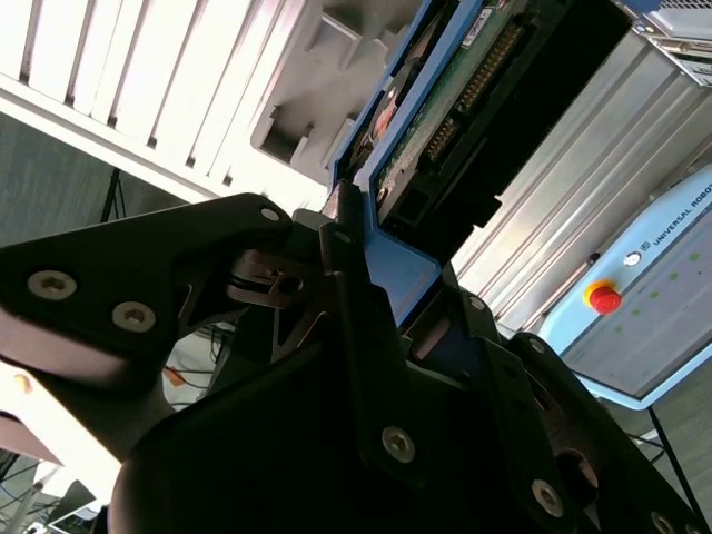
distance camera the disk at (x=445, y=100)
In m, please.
Roughly 0.131 m
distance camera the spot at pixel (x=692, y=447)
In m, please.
Roughly 1.961 m
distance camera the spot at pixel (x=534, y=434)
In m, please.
Roughly 0.084 m
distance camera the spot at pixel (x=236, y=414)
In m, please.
Roughly 0.067 m
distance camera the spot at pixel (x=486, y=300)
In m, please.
Roughly 0.532 m
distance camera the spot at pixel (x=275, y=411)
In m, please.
Roughly 0.071 m
